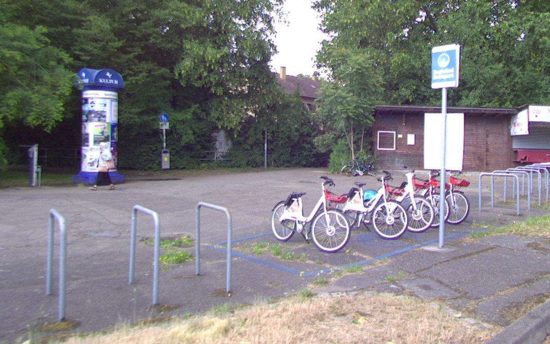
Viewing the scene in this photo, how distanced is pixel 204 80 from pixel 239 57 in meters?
4.40

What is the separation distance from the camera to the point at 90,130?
56.1 ft

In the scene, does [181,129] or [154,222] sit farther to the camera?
[181,129]

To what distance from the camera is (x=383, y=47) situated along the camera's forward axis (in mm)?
23641

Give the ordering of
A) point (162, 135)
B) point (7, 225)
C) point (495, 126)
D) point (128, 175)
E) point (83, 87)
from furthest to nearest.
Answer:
point (162, 135)
point (128, 175)
point (495, 126)
point (83, 87)
point (7, 225)

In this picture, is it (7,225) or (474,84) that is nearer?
(7,225)

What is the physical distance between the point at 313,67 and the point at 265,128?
4632 millimetres

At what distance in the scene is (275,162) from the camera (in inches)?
1113

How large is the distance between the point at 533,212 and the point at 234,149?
18.5 meters

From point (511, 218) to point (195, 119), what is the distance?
18001 millimetres

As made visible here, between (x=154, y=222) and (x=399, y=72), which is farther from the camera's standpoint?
(x=399, y=72)

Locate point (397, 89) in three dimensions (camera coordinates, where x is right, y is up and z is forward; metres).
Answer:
(5.42, 3.53, 19.55)

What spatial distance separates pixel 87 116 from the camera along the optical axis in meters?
17.1

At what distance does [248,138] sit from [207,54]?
735 centimetres

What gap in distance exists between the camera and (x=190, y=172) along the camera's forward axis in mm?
22832

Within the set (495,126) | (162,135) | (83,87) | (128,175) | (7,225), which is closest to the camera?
(7,225)

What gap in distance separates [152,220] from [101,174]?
6.32m

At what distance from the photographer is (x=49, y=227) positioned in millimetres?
8874

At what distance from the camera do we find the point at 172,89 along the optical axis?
90.6ft

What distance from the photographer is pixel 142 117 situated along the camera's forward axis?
2088 cm

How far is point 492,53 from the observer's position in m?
21.1

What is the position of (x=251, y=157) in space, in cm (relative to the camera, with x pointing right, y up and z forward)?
(-132, 83, 2668)

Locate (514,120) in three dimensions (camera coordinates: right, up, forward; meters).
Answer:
(10.23, 2.09, 18.45)
